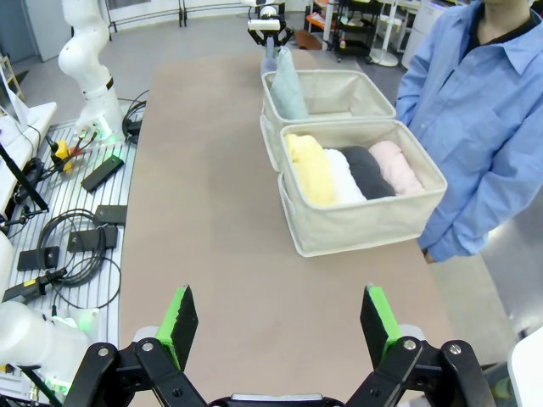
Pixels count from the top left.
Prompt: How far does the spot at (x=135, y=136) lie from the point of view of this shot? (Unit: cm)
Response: roughly 95.9 centimetres

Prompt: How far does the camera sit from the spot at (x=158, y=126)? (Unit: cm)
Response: roughly 79.3 centimetres

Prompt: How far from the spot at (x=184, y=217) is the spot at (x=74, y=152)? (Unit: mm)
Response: roughly 588 millimetres

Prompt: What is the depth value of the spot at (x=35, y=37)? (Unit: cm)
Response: roughly 288.6 centimetres

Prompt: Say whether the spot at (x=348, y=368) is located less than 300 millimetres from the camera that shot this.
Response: no

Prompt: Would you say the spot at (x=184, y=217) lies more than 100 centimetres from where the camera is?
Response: no

